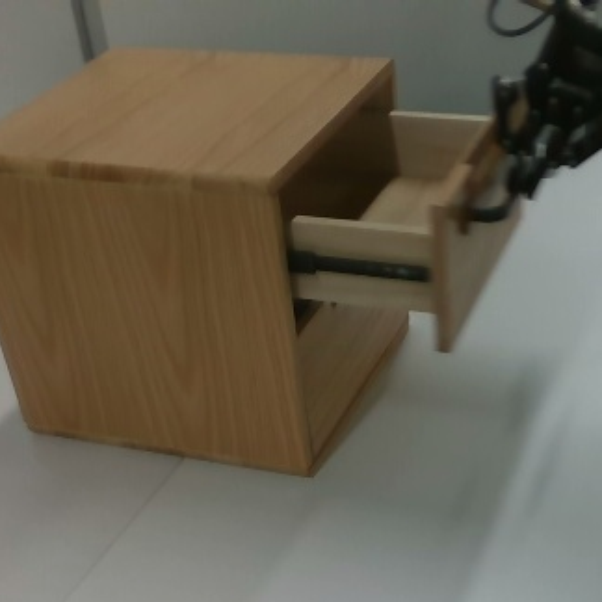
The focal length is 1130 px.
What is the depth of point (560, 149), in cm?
107.8
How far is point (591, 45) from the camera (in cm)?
99.0
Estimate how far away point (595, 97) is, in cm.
104.8
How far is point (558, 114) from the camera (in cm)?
105.6
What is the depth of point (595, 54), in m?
0.995
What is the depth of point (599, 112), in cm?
105.7
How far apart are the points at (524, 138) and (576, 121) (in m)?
0.050
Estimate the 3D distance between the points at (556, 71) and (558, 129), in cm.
6.6
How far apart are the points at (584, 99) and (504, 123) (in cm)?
7.6
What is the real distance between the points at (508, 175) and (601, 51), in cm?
15.2
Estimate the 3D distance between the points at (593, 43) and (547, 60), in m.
0.047
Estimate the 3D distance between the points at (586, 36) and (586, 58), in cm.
1.9
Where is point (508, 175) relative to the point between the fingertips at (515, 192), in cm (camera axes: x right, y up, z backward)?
-0.9, 1.2, 1.9
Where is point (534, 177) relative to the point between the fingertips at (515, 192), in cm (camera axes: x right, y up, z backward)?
1.6, 1.1, 1.5
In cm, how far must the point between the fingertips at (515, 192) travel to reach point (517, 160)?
3.8
